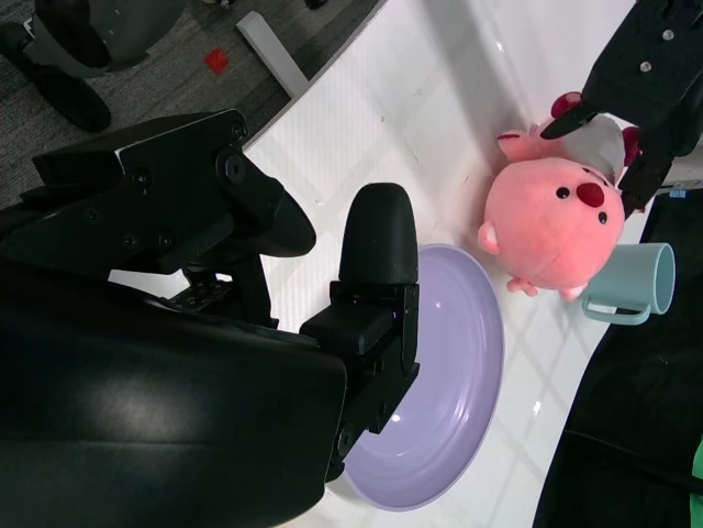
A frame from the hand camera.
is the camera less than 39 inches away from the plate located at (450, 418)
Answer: Yep
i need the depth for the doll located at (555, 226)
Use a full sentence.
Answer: The photo places the doll located at (555, 226) at a depth of 13.7 inches.
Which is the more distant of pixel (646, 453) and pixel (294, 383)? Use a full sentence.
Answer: Checking pixel (646, 453) against pixel (294, 383), the farther from the camera turns out to be pixel (646, 453).
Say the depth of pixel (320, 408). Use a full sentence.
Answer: The camera sees pixel (320, 408) at a depth of 3.2 inches.
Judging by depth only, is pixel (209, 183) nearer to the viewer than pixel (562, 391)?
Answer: Yep
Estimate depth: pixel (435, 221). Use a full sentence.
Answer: Measured from the camera, pixel (435, 221) is 14.9 inches away.
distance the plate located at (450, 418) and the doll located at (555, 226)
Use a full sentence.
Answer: Measured in 3D, the distance from the plate located at (450, 418) to the doll located at (555, 226) is 7.6 inches.
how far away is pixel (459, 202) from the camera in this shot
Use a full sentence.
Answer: Looking through the camera, pixel (459, 202) is about 15.7 inches away.
